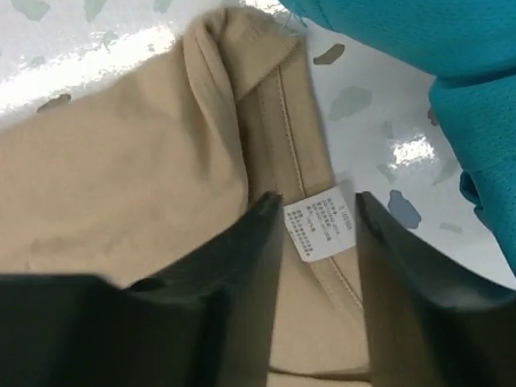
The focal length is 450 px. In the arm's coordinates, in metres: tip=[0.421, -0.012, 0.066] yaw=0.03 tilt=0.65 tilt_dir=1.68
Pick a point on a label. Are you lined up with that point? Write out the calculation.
Label: pixel (318, 221)
Where the gripper would land if lowered vertically: (325, 161)
Error right in the picture ≈ -0.003 m
Error up in the picture ≈ -0.029 m
Picture right, in the arm's axes = (cos(yaw), sin(yaw)) = (cos(0.03), sin(0.03)) = (1.000, 0.030)
Picture up, in the arm's axes = (-sin(yaw), cos(yaw)) = (-0.030, 1.000)
Move = error right × picture right + error up × picture up = -0.003 × (1.000, 0.030) + (-0.029) × (-0.030, 1.000) = (-0.002, -0.029) m
New position = tip + move = (0.421, -0.012) + (-0.002, -0.029) = (0.419, -0.041) m
Length of the move = √((-0.002)² + (-0.029)²) = 0.029 m
Lined up (within 0.02 m)? 0.029 ≥ 0.02, so no
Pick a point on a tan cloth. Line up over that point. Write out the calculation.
Tan cloth: pixel (122, 178)
Where the gripper would land if lowered vertically: (325, 161)
Error right in the picture ≈ -0.091 m
Error up in the picture ≈ -0.008 m
Picture right, in the arm's axes = (cos(yaw), sin(yaw)) = (cos(0.03), sin(0.03)) = (1.000, 0.030)
Picture up, in the arm's axes = (-sin(yaw), cos(yaw)) = (-0.030, 1.000)
Move = error right × picture right + error up × picture up = -0.091 × (1.000, 0.030) + (-0.008) × (-0.030, 1.000) = (-0.091, -0.011) m
New position = tip + move = (0.421, -0.012) + (-0.091, -0.011) = (0.330, -0.023) m
Length of the move = √((-0.091)² + (-0.011)²) = 0.092 m
Already lined up (within 0.02 m)? 0.092 ≥ 0.02, so no
